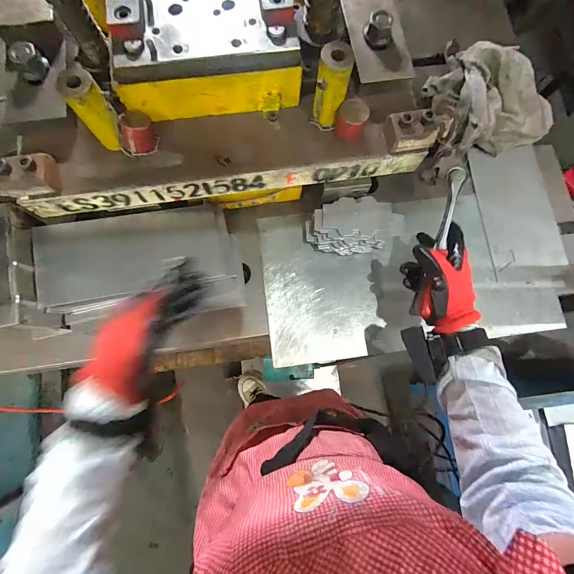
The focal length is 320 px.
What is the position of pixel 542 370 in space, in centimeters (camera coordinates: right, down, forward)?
(132.5, 43.6, 165.2)

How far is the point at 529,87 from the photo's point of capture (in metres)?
0.584

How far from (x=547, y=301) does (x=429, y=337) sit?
1.032 feet

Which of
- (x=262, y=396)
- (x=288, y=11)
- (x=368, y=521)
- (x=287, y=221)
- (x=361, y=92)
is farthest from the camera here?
(x=262, y=396)

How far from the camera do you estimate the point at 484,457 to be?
0.336 metres

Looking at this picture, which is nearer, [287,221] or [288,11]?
[288,11]

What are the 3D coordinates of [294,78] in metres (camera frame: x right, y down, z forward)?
(0.010, -0.274, 0.417)

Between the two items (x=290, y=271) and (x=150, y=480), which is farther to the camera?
(x=150, y=480)

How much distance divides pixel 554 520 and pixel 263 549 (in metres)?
0.242

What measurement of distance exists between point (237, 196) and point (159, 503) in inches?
58.10

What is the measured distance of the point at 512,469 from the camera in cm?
32.0

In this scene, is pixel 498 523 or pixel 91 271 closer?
pixel 498 523

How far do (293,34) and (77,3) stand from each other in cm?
24.7

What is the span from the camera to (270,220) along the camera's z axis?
566mm

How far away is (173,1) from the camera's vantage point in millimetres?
393

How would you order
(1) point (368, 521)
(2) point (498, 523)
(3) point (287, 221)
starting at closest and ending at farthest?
(1) point (368, 521)
(2) point (498, 523)
(3) point (287, 221)

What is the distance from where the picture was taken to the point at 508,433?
0.337 metres

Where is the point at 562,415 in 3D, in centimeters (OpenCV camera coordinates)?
(101.3, 47.3, 117.1)

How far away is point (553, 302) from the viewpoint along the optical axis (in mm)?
557

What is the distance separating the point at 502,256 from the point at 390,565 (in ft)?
1.795

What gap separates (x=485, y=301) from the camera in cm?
55.4

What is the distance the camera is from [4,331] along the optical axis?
57.3cm

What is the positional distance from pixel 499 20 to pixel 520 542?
1015 millimetres
